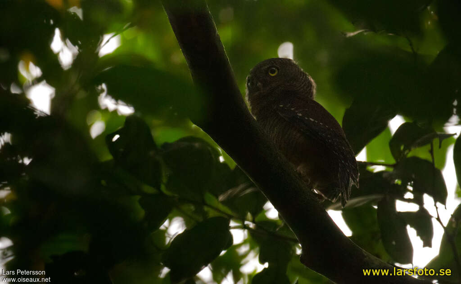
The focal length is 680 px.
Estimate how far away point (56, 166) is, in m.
0.407
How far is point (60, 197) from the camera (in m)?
0.409
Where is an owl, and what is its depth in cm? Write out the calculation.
Pixel: (302, 127)
Edges: (259, 63), (347, 199)
Size in the image = sqrt((347 - 259)^2 + (199 - 63)^2) = 162 px
True size: about 22.0 cm
Distance from the camera = focal length * true size / size in the image = 680 * 22.0 / 162 = 92.3 cm
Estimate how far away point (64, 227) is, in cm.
42.0
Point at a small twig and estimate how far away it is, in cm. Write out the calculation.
Pixel: (242, 220)
Edges: (179, 197), (298, 241)
Size in the image = sqrt((298 - 179)^2 + (241 - 197)^2) = 127 px
True size: about 13.9 cm
Distance from the camera = focal length * true size / size in the image = 680 * 13.9 / 127 = 74.4 cm
